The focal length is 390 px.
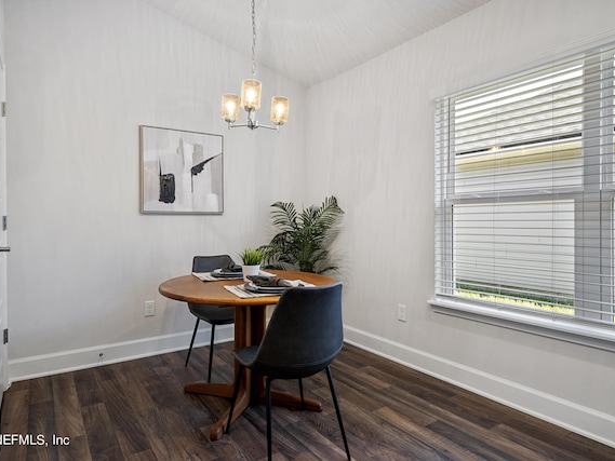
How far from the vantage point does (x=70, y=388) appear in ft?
8.49

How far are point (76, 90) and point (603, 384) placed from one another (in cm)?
385

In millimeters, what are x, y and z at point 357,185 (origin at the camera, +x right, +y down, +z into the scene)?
(449, -412, 3581)

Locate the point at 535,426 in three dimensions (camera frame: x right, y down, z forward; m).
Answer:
(1.24, 1.07, 2.19)

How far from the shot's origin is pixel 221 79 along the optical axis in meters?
3.62

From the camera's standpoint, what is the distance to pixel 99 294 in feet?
9.98

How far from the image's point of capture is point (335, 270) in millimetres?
3879

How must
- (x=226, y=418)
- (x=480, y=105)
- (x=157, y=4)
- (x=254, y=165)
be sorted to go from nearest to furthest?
(x=226, y=418), (x=480, y=105), (x=157, y=4), (x=254, y=165)

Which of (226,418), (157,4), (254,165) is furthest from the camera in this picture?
(254,165)

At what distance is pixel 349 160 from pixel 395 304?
1.37m

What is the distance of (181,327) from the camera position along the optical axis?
342 cm

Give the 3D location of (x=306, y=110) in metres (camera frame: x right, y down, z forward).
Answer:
(-0.01, -1.28, 4.21)

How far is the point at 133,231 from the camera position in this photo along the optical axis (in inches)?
125

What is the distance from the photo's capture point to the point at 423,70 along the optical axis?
118 inches

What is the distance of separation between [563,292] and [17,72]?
149 inches

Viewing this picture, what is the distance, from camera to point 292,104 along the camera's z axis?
13.5ft

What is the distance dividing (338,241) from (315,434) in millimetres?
2017

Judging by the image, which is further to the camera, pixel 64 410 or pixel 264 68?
pixel 264 68

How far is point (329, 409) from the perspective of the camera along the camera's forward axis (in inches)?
91.9

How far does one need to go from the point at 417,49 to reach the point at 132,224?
264cm

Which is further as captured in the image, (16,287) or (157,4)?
(157,4)

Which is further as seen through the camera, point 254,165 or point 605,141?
point 254,165

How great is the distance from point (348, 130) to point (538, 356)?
2.36 m
